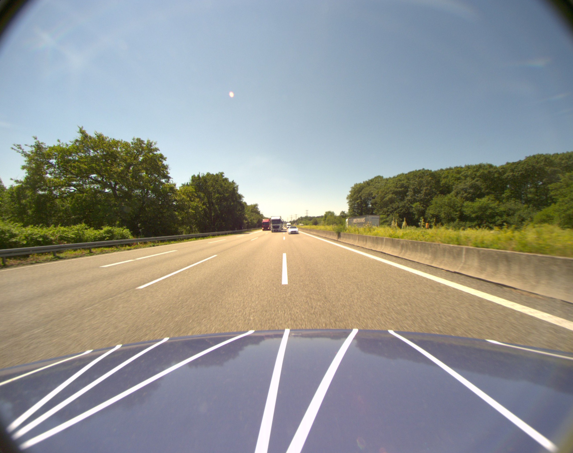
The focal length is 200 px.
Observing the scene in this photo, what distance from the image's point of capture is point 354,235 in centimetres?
1475

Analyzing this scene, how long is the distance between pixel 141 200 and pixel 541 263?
35826 mm

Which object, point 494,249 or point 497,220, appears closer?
point 494,249

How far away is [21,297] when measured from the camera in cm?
517

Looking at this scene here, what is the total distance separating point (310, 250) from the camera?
12969 mm

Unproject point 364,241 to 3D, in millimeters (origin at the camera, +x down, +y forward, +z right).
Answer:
(781, 12589, 4838)

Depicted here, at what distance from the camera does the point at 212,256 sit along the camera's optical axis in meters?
11.4

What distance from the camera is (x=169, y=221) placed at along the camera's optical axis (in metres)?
26.2

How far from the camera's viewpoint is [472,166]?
250 ft

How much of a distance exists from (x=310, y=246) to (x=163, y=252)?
10.6 m

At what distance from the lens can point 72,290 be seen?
224 inches

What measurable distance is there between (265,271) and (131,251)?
43.7 ft

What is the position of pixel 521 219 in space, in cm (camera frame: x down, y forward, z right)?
(-259, 5536, 6433)

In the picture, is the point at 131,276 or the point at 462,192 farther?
the point at 462,192

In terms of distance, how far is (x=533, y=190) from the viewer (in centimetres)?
7818

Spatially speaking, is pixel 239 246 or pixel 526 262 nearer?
pixel 526 262

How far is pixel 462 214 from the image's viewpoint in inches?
2472

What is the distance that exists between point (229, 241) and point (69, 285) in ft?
55.0

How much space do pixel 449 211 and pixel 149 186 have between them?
255 feet

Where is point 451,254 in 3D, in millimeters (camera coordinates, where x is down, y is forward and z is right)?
(784, 6061, 4951)

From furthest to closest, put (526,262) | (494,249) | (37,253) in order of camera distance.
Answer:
1. (37,253)
2. (494,249)
3. (526,262)

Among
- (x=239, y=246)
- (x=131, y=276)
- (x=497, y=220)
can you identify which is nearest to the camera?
(x=131, y=276)

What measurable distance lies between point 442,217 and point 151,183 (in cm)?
8464
